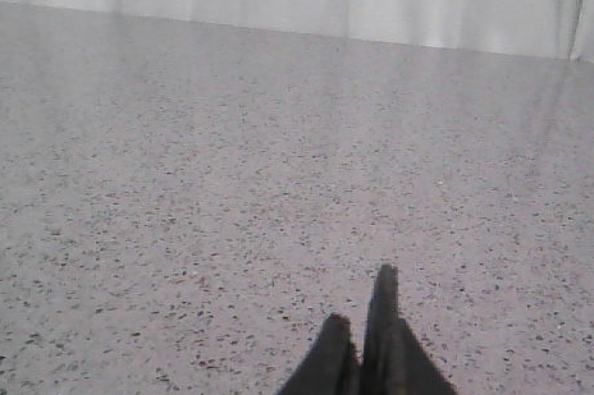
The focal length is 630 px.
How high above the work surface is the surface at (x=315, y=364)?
Roughly 0.081 m

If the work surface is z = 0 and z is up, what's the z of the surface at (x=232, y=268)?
Roughly 0.000 m

